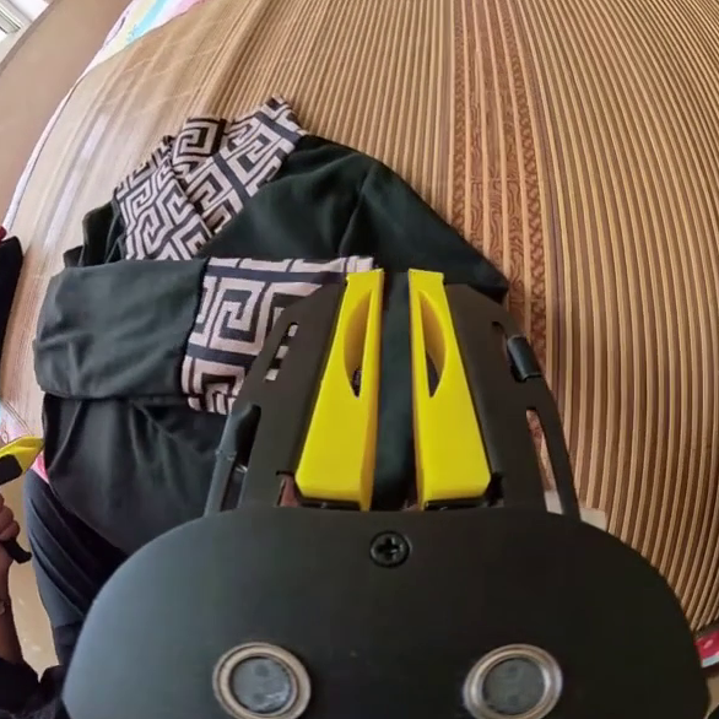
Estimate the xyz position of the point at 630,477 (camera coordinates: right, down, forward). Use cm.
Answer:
(14.7, 7.4, 15.3)

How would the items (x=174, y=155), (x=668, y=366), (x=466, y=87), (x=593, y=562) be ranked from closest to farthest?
1. (x=593, y=562)
2. (x=668, y=366)
3. (x=466, y=87)
4. (x=174, y=155)

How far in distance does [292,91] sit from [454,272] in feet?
0.820

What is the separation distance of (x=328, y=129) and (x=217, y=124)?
13.2 centimetres

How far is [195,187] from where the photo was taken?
26.8cm

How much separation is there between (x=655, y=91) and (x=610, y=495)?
0.977ft

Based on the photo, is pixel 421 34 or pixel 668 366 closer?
pixel 668 366

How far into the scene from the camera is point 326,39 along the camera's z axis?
0.261 metres

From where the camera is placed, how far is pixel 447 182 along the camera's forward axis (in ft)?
0.680

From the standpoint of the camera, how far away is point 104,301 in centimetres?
27.5

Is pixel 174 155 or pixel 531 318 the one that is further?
pixel 174 155

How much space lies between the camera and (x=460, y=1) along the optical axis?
215 mm

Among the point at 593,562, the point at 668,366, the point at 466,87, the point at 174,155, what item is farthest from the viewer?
the point at 174,155

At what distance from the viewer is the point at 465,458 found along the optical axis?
6.8 centimetres

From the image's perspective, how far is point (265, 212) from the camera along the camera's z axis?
9.44 inches

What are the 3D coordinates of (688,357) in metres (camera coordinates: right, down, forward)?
(0.190, 0.010, 0.145)

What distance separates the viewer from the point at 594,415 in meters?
0.165

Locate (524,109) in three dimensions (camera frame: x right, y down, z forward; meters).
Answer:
(0.121, -0.179, 0.189)

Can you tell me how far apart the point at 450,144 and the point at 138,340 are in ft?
0.959

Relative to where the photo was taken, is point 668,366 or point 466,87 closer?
point 668,366

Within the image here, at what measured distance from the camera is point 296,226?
0.231 metres

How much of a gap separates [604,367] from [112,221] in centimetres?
48.2

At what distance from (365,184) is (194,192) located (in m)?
0.166
